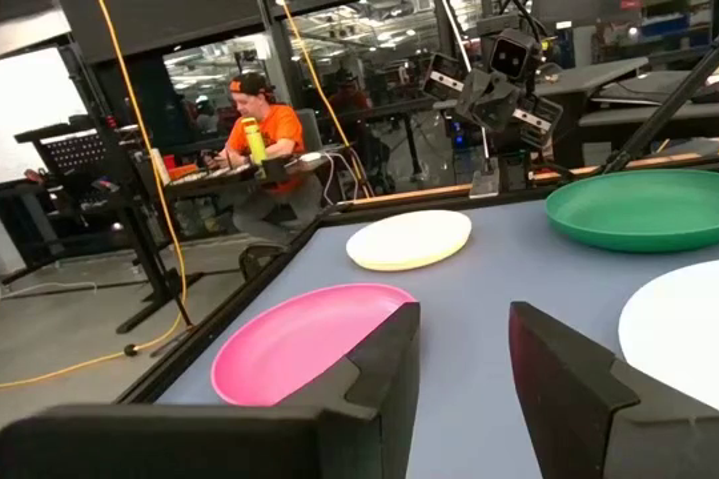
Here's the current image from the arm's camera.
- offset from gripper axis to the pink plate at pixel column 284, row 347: Left by 15.1 centimeters; down by 19.2 centimeters.
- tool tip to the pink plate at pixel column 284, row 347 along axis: 27.5 centimeters.
